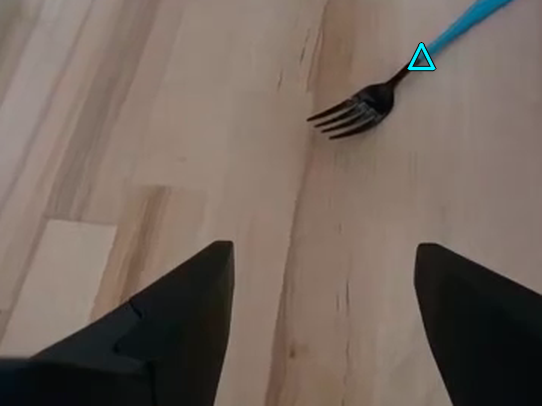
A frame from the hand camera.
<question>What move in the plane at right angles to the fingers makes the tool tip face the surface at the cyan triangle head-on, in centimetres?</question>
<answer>right: 6.5, up: 2.9</answer>
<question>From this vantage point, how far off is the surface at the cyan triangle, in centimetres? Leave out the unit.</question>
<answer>27.6</answer>
